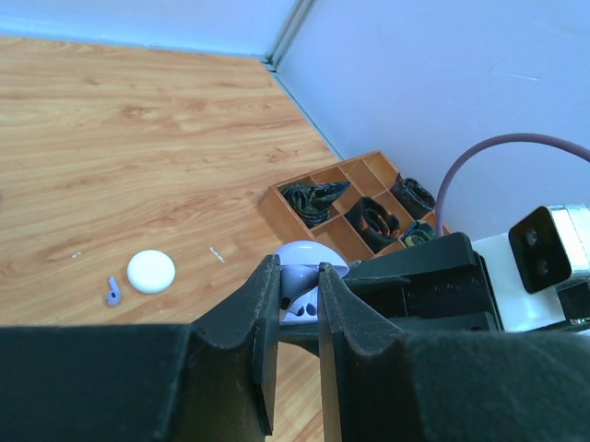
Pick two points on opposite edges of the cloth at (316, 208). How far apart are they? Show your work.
True size ~ 5.8 cm
Opposite edges: (315, 185), (317, 225)
Size in the image = sqrt((317 - 315)**2 + (225 - 185)**2) = 40 px
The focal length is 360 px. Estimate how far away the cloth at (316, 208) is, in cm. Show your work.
Distance = focal length * true size / size in the image = 360 * 5.8 / 40 = 52.2 cm
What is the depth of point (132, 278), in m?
0.376
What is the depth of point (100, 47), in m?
0.573
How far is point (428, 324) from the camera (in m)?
0.200
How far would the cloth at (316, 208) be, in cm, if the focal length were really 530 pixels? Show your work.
Distance = focal length * true size / size in the image = 530 * 5.8 / 40 = 76.8 cm
